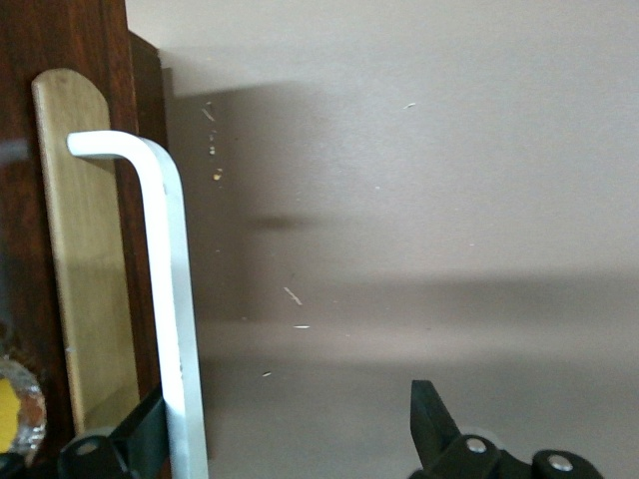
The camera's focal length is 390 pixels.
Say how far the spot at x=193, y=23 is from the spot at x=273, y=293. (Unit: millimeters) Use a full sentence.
From the spot at x=193, y=23 to the spot at x=273, y=293 it is 199 millimeters.
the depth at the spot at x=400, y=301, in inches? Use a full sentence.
The spot at x=400, y=301 has a depth from the camera of 10.4 inches.
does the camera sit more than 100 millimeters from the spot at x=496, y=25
yep
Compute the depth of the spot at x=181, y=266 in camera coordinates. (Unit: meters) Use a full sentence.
Along the camera's viewing axis, the spot at x=181, y=266 is 0.127 meters out.
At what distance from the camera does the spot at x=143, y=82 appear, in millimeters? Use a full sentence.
The distance between the lens and the spot at x=143, y=82 is 254 millimeters.
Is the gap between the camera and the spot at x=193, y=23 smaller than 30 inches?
yep
